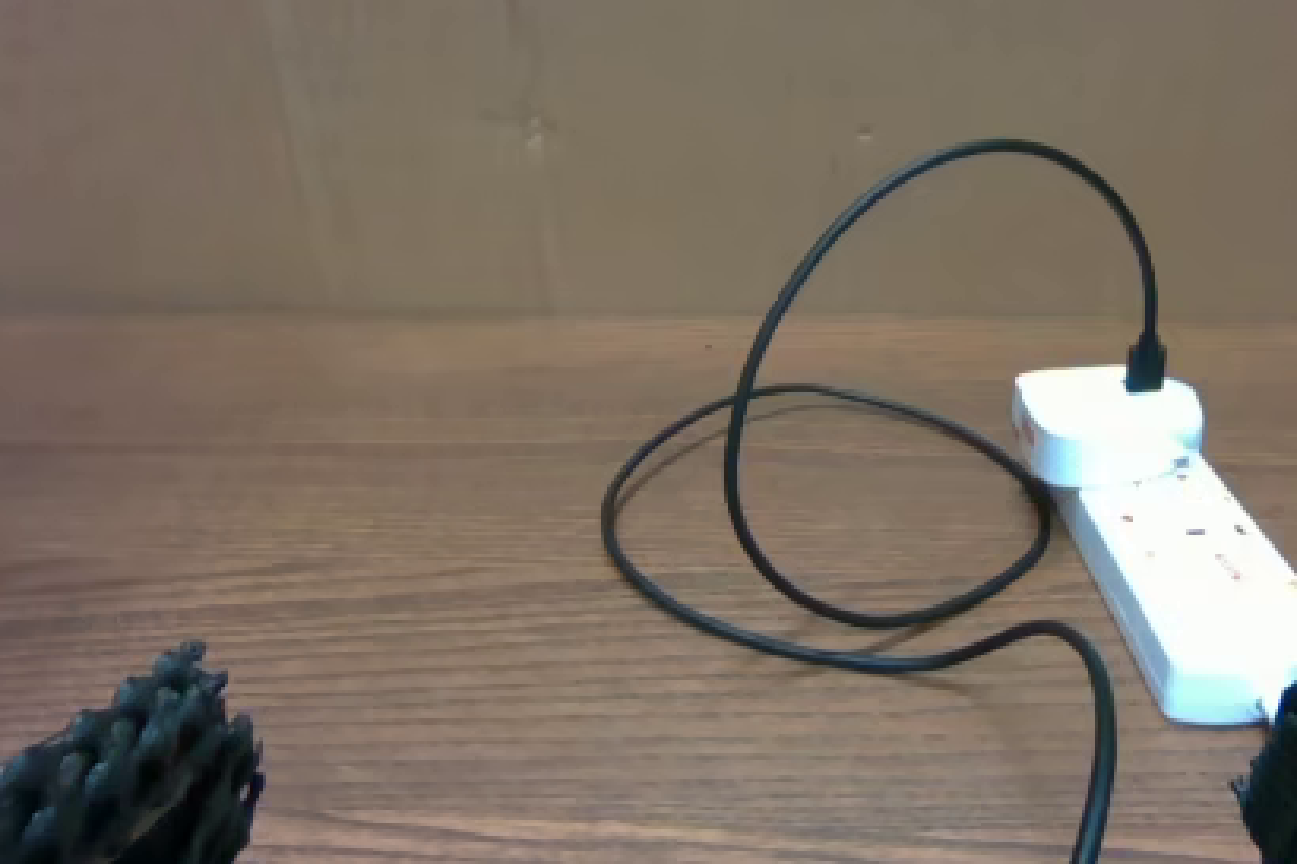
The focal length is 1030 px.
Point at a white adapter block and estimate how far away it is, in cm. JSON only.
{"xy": [1232, 634], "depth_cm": 32.9}
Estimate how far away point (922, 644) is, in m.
0.367
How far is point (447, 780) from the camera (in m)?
0.319
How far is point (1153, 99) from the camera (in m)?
0.557
